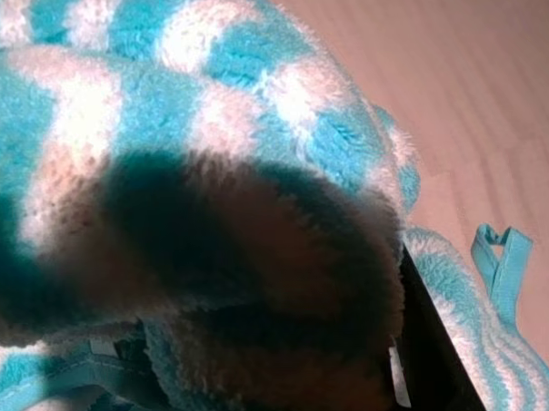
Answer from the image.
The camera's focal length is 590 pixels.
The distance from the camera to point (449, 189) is 292 mm.
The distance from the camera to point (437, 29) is 311 mm.
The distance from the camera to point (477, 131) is 304 mm.
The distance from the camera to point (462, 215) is 290 mm.
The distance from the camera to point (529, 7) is 330 mm.
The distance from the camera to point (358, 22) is 299 mm.
